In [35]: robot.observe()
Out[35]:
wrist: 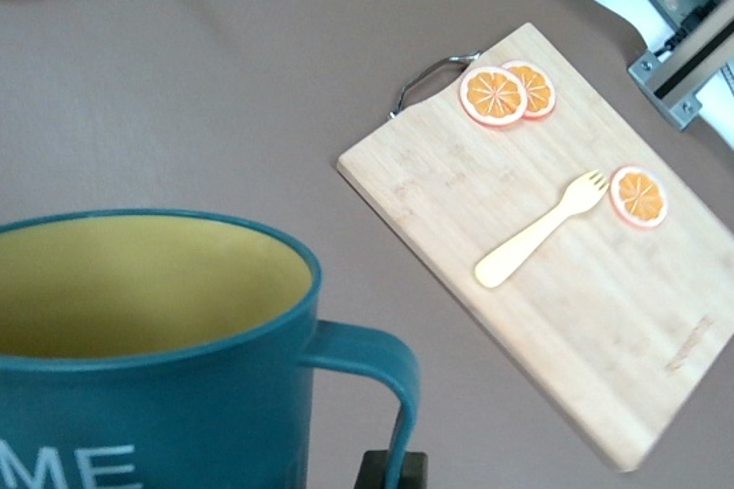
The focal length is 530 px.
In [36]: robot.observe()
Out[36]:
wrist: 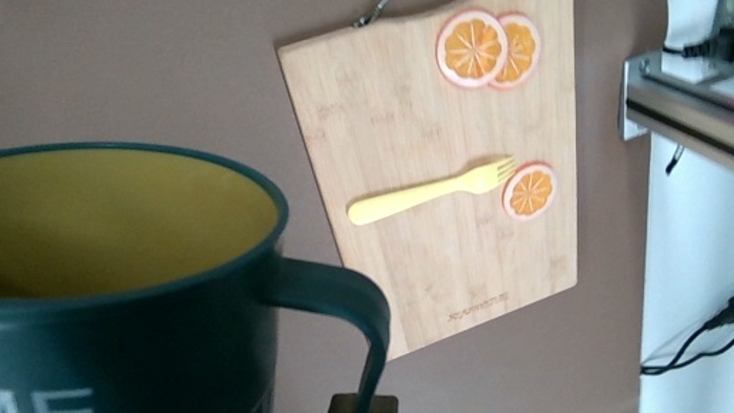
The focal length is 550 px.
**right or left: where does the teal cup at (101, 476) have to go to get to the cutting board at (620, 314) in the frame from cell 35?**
Right

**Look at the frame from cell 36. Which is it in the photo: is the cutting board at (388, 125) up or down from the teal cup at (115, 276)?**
Up

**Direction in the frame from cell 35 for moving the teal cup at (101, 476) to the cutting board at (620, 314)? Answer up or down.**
Up

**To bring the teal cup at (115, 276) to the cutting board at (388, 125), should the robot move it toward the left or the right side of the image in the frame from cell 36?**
Right

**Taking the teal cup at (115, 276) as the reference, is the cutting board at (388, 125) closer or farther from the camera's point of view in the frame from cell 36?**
Farther

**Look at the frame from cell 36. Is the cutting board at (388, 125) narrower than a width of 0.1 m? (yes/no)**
No

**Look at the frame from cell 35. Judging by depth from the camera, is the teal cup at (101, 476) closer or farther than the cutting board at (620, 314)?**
Closer

